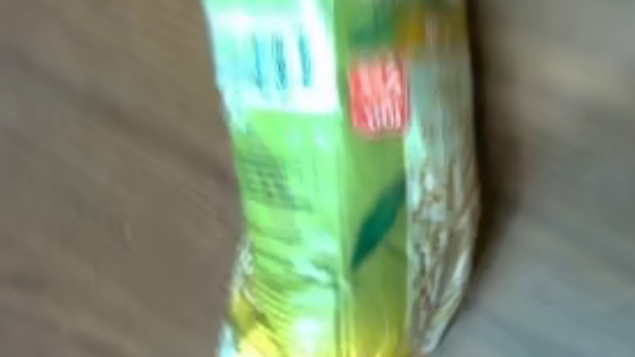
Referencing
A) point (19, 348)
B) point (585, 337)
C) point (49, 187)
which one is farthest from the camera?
point (19, 348)

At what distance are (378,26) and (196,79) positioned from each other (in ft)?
0.351

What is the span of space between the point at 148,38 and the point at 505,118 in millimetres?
120

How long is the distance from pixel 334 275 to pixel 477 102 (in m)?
0.059

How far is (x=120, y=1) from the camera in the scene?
244 mm

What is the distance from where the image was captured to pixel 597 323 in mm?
176

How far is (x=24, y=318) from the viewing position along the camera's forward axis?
1.103 ft

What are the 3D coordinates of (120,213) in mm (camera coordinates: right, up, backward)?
(-67, -12, -276)

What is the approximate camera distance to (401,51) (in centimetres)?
14.3

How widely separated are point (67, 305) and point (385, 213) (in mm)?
201

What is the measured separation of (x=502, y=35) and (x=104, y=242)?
17.6 centimetres

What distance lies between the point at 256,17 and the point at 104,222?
164mm

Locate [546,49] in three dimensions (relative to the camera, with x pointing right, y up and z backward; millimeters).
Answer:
(52, 30, -165)

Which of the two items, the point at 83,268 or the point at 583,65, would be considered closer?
the point at 583,65

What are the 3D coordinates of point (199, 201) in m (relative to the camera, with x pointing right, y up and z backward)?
(-0.037, -0.007, -0.249)

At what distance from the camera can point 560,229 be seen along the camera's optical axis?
175mm

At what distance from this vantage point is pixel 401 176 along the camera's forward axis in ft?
0.494

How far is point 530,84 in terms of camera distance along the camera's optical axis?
17.0 centimetres

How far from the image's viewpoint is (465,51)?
6.43 inches

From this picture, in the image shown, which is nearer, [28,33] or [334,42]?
[334,42]

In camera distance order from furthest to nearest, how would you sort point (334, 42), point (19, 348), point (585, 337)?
point (19, 348)
point (585, 337)
point (334, 42)

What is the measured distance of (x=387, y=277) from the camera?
0.514 feet

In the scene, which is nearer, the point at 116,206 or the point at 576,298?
the point at 576,298
